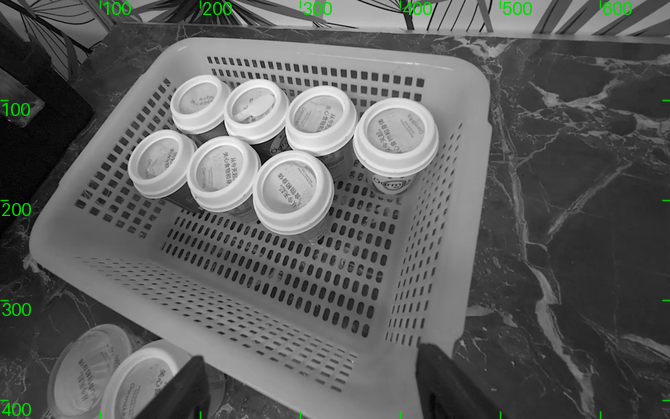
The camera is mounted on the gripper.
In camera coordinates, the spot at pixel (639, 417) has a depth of 22 centimetres.
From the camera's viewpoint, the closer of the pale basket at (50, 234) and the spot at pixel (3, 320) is the pale basket at (50, 234).
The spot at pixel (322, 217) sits 23 centimetres from the camera.
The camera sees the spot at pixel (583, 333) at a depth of 25 centimetres.
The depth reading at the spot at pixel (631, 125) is 31 centimetres.
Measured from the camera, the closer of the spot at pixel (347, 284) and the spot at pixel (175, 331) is the spot at pixel (175, 331).
